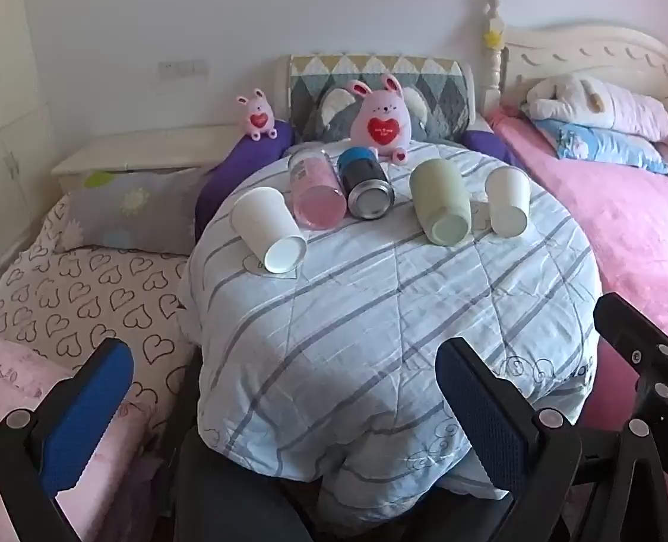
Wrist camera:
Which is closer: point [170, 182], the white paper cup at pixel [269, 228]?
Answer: the white paper cup at pixel [269, 228]
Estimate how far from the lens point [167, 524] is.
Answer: 71.6 cm
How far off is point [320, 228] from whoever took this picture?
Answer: 47.2 cm
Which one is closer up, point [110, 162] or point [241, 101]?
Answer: point [241, 101]
